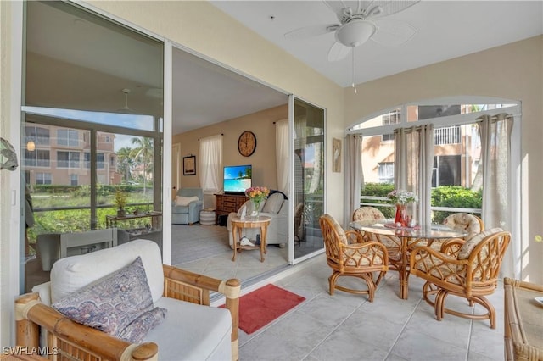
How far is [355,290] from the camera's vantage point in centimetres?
279

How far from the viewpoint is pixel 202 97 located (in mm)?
5055

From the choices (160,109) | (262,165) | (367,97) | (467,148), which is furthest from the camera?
(262,165)

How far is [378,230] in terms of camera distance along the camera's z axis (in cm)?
288

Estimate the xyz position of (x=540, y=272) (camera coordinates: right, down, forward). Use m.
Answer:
(3.32, 1.14, 3.00)

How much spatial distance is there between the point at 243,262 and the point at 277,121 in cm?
338

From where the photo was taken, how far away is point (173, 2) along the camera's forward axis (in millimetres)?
2186

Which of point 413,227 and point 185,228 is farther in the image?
point 185,228

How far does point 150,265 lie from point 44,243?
0.68 meters

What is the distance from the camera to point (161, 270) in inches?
68.5

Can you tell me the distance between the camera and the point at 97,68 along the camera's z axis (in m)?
1.79

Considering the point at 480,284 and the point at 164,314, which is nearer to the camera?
the point at 164,314

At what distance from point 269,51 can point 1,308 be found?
342cm

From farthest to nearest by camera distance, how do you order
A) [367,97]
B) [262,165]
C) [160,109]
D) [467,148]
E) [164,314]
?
[262,165]
[367,97]
[467,148]
[160,109]
[164,314]

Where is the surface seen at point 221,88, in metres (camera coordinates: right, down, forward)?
(-0.94, -1.74, 4.60)

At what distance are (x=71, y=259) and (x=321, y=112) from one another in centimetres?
398

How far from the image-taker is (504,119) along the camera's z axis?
10.7 ft

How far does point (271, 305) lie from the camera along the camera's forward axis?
8.40ft

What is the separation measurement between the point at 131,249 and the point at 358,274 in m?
2.31

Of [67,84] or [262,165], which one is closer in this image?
[67,84]

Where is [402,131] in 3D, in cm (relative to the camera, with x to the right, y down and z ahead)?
(222, -82, 411)

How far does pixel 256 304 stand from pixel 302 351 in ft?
2.69

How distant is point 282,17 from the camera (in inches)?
107
